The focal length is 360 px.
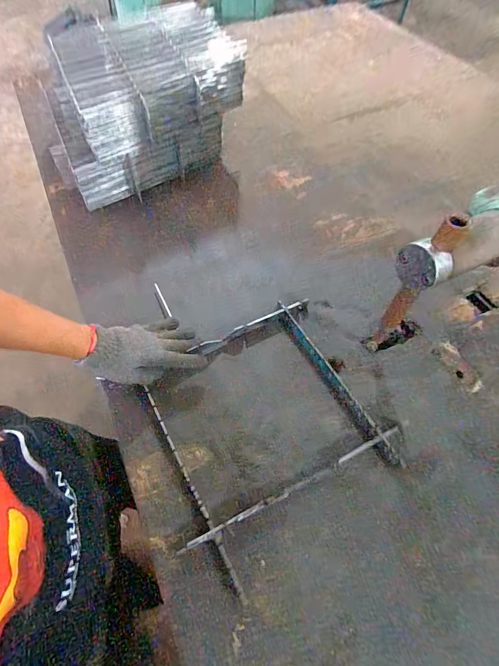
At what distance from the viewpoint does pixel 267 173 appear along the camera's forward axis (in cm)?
89.5

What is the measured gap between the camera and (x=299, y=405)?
575 mm

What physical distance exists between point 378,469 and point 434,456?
8.9 cm

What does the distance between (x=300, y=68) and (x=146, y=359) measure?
3.478 feet

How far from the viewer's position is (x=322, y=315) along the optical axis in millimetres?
680

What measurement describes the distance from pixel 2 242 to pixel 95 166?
1.84 metres

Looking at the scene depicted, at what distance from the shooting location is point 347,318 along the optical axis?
0.68 m

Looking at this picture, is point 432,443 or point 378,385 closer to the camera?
point 432,443

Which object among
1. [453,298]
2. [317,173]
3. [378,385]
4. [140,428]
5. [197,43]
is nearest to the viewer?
[140,428]

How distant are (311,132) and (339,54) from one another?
393mm

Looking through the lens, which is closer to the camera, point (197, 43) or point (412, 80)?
point (197, 43)

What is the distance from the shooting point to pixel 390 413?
572 millimetres

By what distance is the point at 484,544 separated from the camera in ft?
1.51

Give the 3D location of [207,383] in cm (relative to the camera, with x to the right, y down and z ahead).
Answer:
(-7.6, 8.9, 58.3)

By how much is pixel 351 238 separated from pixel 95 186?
549 mm

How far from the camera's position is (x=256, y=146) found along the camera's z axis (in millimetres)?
939

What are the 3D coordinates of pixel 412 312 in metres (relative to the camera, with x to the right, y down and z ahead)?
(0.282, -0.029, 0.696)

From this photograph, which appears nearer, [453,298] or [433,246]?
[433,246]

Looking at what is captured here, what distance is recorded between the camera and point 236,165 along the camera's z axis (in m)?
0.89

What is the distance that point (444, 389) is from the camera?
1.992 feet

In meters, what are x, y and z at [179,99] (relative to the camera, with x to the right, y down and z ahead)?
(-0.151, -0.458, 0.747)

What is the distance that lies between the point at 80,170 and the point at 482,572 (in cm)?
92.1

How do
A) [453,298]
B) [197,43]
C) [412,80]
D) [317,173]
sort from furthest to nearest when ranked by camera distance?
[412,80]
[317,173]
[197,43]
[453,298]
